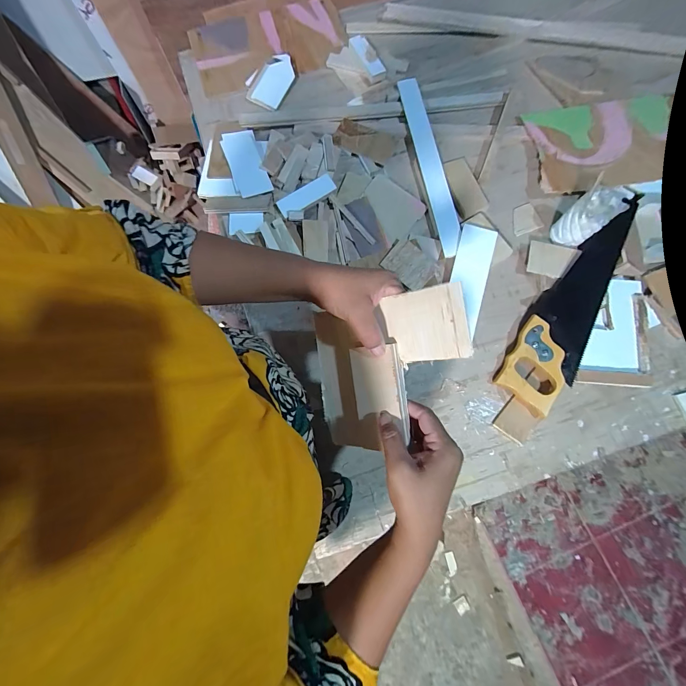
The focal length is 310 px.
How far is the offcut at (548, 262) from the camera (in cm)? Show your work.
Opposite edges: (528, 249), (574, 260)
Real span ≈ 8.9 cm
Span in pixels = √((574 - 528)² + (260 - 249)²) = 47 px
Distance = focal length × real span / span in pixels = 310 × 8.9 / 47 = 58.7 cm
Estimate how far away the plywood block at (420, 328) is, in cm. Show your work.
Opposite edges: (385, 333), (466, 318)
Real span ≈ 8.0 cm
Span in pixels = √((466 - 385)² + (333 - 318)²) = 82 px
Distance = focal length × real span / span in pixels = 310 × 8.0 / 82 = 30.2 cm
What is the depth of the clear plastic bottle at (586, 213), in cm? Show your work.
Opposite edges: (553, 242), (624, 188)
Real span ≈ 16.2 cm
Span in pixels = √((624 - 553)² + (242 - 188)²) = 89 px
Distance = focal length × real span / span in pixels = 310 × 16.2 / 89 = 56.4 cm
